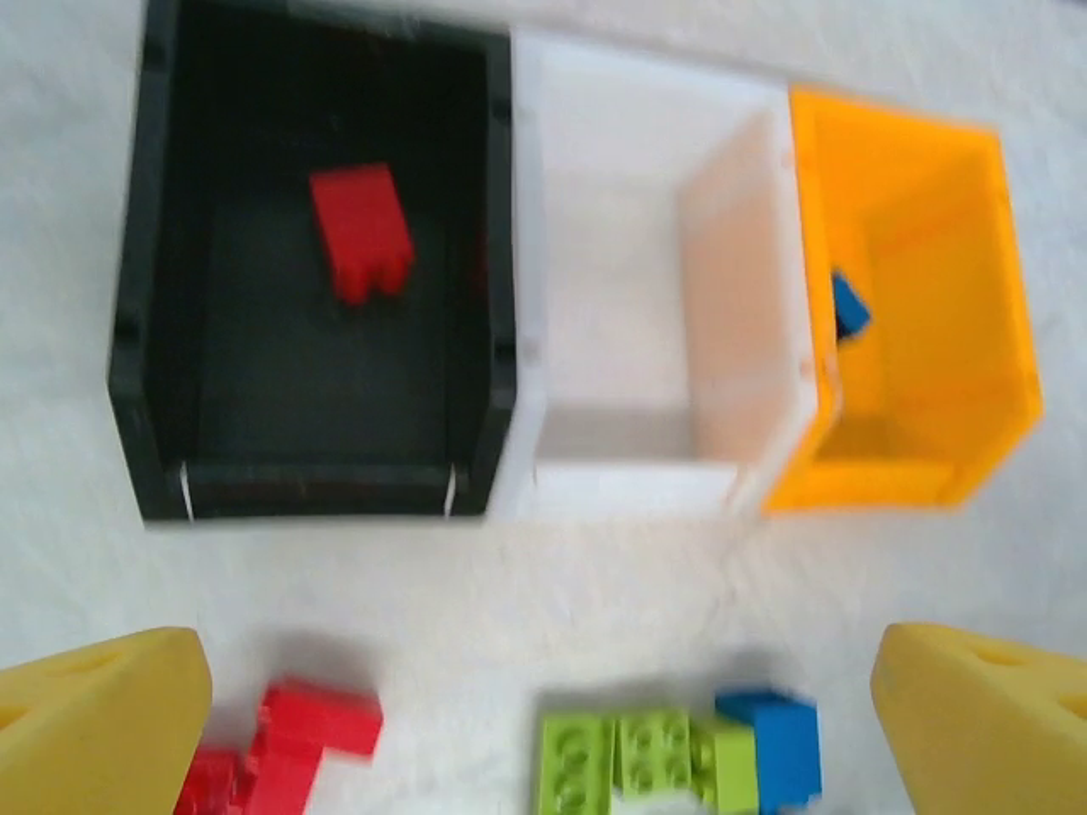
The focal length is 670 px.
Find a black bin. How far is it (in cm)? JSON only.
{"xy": [315, 484], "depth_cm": 23.3}
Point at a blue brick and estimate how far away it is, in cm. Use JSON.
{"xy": [848, 309], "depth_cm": 32.6}
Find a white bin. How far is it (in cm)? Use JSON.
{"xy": [646, 493], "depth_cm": 27.4}
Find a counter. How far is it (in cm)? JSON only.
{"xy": [951, 102], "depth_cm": 42.4}
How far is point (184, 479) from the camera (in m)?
0.216
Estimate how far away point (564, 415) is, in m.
0.307
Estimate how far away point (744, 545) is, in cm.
32.7
